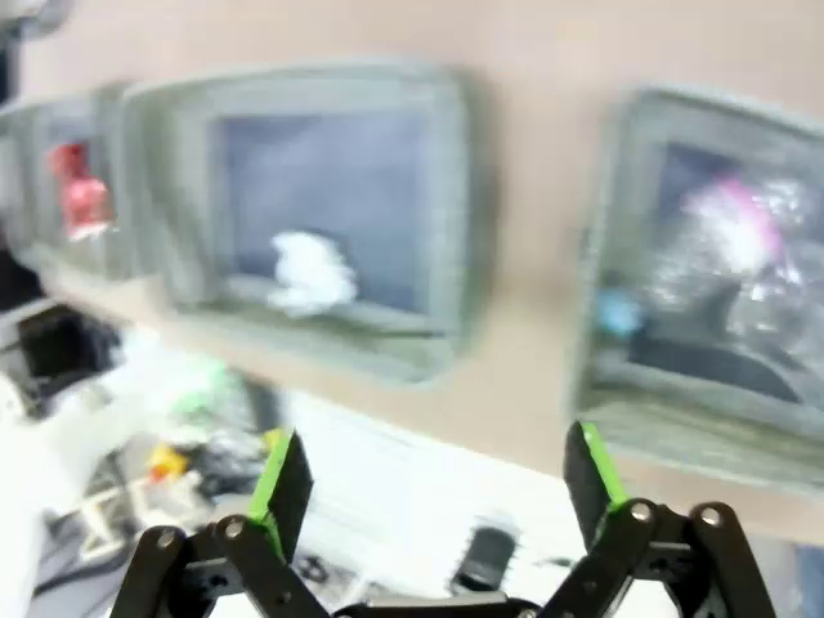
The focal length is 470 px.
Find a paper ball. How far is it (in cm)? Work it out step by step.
Pixel: (310, 271)
Opposite edges: (312, 232), (312, 316)
Size in the image = 316 - 232 = 84 px
Real size ≈ 7.0 cm
Distance from the camera = focal length × real size / size in the image = 470 × 7.0 / 84 = 39.2 cm
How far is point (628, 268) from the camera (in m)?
0.295
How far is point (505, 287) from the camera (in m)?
0.350
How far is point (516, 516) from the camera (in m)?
0.620
